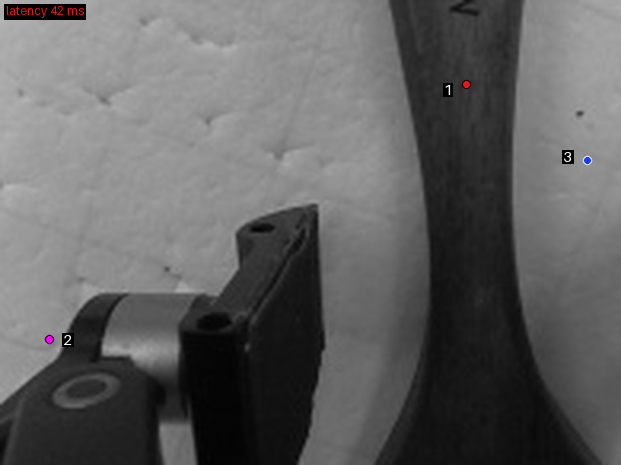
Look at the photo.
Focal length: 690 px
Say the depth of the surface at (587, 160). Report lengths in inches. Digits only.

3.9

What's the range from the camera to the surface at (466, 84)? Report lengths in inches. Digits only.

3.4

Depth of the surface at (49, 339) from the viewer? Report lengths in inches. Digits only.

4.6

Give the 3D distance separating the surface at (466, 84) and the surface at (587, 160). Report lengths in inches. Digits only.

1.0

